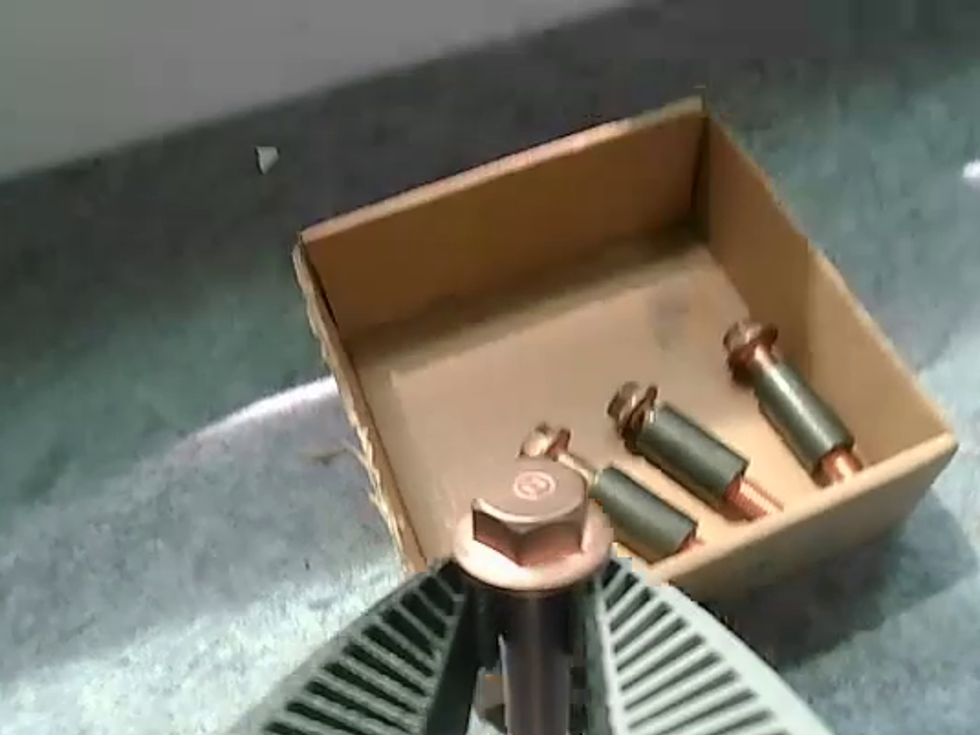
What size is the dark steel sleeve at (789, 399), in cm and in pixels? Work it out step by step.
Physical size: about 3.6 cm
Edges: (766, 368), (828, 452)
Apparent size = sqrt((828 - 766)^2 + (452 - 368)^2) = 104 px
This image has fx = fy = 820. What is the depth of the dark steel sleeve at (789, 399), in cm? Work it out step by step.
Depth = focal length * physical size / apparent size = 820 * 3.6 / 104 = 28.4 cm
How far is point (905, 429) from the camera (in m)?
0.249
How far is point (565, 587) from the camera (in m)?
0.112
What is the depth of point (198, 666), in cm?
25.6
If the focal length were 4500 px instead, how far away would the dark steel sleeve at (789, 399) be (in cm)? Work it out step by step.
Depth = focal length * physical size / apparent size = 4500 * 3.6 / 104 = 155.8 cm
